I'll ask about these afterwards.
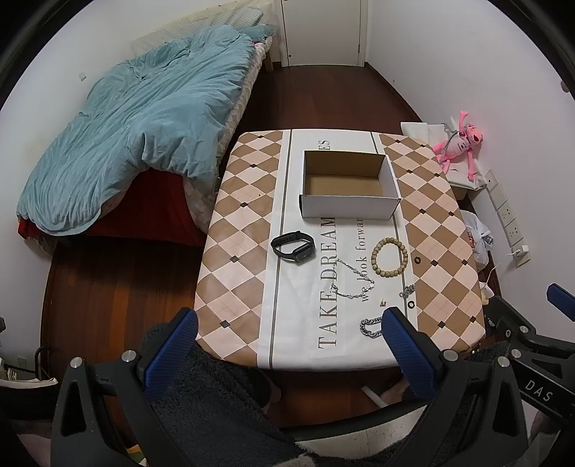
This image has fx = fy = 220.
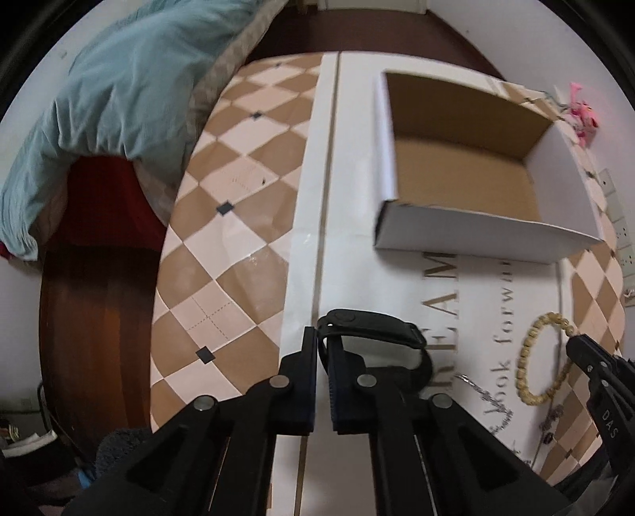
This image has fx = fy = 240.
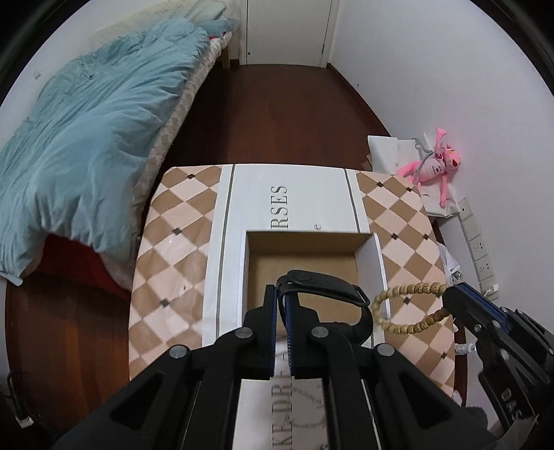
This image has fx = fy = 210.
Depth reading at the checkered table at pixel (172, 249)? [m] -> 0.315 m
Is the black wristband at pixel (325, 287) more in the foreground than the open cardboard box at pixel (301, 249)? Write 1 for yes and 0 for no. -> 1
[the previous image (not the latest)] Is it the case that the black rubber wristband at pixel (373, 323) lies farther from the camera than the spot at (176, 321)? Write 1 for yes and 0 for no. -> 0
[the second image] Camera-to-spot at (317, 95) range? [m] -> 0.229 m
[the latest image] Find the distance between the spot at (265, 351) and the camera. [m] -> 0.072 m
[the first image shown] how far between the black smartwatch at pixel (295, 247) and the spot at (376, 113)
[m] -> 1.473 m
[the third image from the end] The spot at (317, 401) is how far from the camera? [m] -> 0.626 m
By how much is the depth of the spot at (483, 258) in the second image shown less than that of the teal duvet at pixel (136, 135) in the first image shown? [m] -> 0.214 m
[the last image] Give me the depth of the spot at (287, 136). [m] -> 1.128 m
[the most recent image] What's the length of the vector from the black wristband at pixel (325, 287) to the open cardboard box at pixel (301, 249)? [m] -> 0.197 m
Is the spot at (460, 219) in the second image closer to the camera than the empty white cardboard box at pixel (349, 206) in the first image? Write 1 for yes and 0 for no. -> 1
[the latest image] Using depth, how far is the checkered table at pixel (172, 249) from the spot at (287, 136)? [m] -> 1.031 m
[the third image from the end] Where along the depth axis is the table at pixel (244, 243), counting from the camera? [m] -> 0.416 m
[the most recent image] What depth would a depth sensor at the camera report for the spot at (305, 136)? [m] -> 1.139 m
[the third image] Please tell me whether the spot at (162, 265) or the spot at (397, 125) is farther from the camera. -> the spot at (397, 125)
